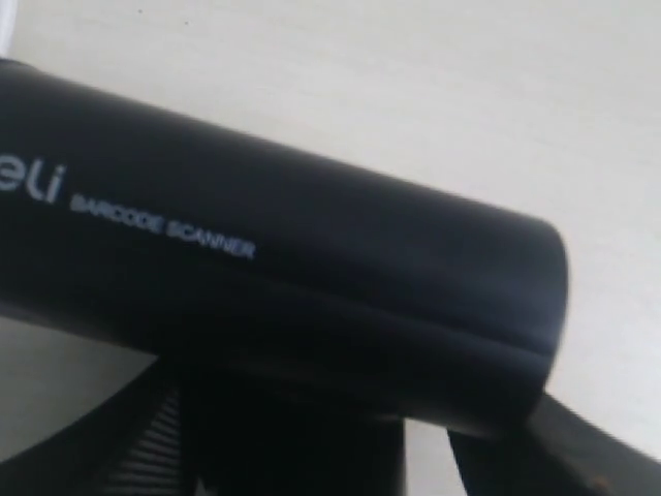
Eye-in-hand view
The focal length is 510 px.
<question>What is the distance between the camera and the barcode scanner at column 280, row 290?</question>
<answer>About 0.066 m from the camera.</answer>
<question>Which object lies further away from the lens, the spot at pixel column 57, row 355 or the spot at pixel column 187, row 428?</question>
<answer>My answer is the spot at pixel column 57, row 355.</answer>
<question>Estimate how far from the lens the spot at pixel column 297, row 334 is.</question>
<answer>The camera is 0.067 m from the spot at pixel column 297, row 334.</answer>
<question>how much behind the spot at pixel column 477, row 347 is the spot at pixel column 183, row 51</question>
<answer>0.077 m.</answer>
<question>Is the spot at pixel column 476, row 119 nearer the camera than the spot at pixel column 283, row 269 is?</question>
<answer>No</answer>
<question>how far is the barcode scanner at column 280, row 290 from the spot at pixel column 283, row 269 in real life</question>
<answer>Somewhere around 0.003 m.</answer>
